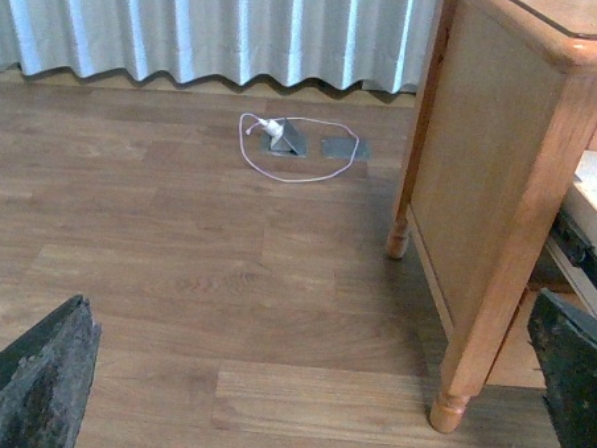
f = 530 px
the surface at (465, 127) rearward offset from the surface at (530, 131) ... 17.4 cm.
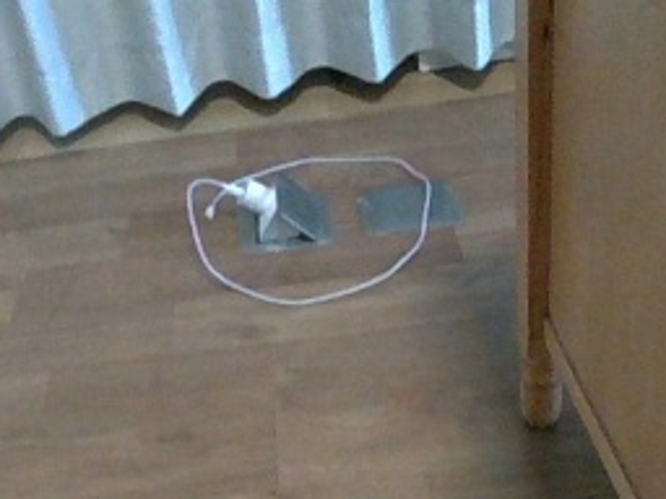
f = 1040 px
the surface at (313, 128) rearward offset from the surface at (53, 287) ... 30.2 cm.
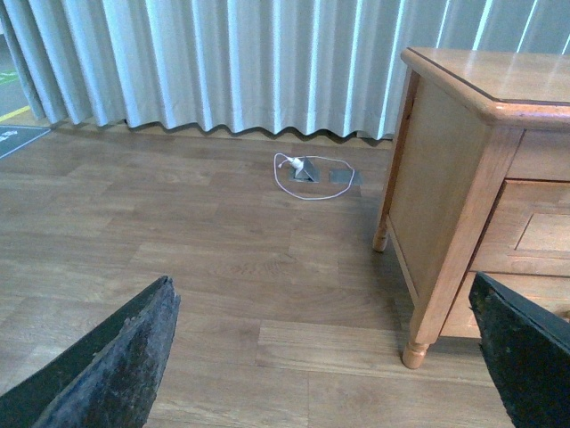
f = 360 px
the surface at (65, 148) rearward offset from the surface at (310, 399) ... 83.9 cm.
